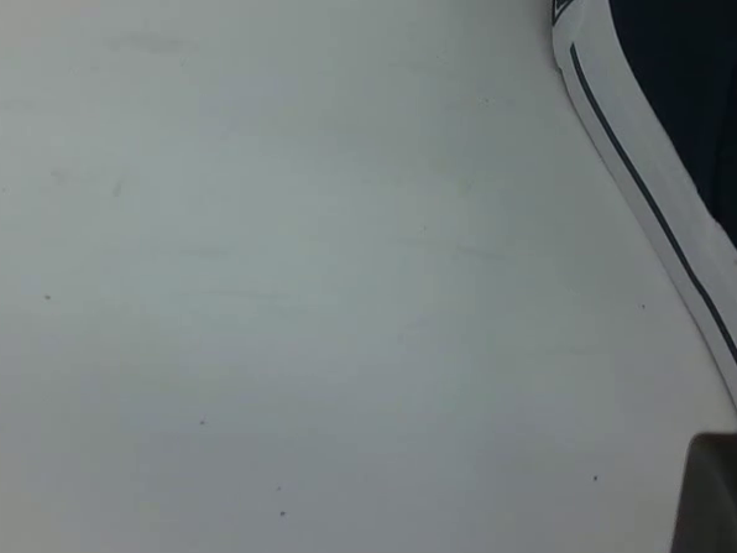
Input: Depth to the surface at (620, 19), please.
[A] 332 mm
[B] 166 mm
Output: [A] 332 mm
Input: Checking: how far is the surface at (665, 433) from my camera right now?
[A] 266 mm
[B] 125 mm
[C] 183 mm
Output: [A] 266 mm
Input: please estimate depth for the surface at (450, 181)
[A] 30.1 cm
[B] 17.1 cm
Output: [A] 30.1 cm
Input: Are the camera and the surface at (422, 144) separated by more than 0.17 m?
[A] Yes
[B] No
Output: [A] Yes
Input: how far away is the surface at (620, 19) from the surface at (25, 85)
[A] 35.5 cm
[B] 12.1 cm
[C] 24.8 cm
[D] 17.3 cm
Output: [D] 17.3 cm
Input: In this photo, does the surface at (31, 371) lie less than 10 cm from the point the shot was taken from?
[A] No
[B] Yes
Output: [A] No
